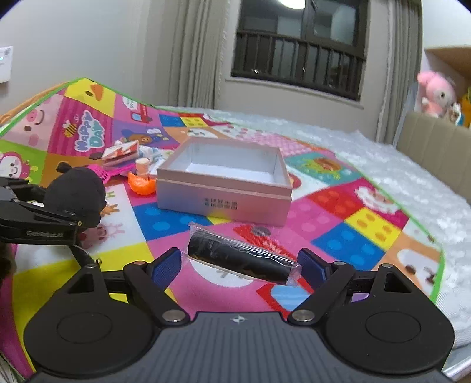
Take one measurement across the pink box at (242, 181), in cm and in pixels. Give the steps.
Actual size: about 19.0 cm
Endpoints: (159, 168), (292, 189)
Size in the image = sqrt((292 - 159)^2 + (189 - 168)^2) = 135 px
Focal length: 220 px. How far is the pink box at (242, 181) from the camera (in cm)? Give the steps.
Distance = focal length * actual size / size in the image = 220 * 19.0 / 135 = 31.0 cm
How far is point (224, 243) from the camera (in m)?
0.131
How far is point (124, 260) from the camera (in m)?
0.224
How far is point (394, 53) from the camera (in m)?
1.441
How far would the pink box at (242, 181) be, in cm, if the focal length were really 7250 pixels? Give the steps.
Distance = focal length * actual size / size in the image = 7250 * 19.0 / 135 = 1020.4 cm
